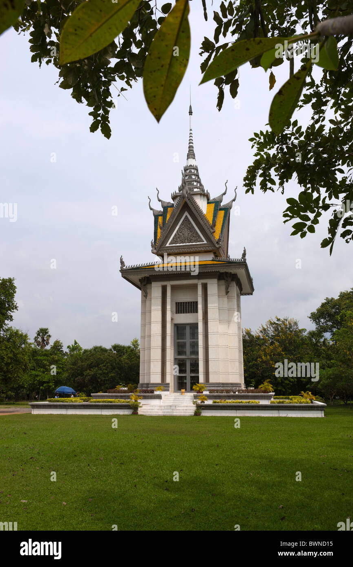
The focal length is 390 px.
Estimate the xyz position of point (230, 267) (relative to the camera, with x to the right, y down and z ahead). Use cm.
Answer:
(336, -101, 2433)

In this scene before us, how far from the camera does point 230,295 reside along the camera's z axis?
83.5ft

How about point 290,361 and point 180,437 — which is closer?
point 180,437

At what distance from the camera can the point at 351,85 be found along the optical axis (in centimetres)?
414

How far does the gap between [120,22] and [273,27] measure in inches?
169

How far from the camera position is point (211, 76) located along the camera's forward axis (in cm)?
78

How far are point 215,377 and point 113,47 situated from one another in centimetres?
2190

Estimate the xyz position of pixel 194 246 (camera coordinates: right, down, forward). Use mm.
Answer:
(1204, -2513, 26530)

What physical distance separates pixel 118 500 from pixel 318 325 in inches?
1597

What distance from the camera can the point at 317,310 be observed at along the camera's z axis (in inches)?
1688

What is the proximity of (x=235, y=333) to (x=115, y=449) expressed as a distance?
16756 millimetres

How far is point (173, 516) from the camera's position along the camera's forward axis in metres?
5.04

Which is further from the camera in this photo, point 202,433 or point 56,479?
point 202,433

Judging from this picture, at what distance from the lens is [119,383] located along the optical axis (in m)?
35.3

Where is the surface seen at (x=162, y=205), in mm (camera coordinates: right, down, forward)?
(-1042, -5977, 29888)

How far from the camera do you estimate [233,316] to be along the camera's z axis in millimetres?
25188

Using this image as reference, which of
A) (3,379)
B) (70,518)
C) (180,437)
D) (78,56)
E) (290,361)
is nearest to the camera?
(78,56)

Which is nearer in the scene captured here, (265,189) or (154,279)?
(265,189)

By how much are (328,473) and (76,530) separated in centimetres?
447

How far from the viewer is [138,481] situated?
21.5 feet

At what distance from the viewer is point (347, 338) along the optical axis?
21673 millimetres

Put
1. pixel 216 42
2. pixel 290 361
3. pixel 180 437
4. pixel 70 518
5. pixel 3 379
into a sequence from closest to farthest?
1. pixel 216 42
2. pixel 70 518
3. pixel 180 437
4. pixel 3 379
5. pixel 290 361

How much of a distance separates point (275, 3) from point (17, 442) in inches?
408
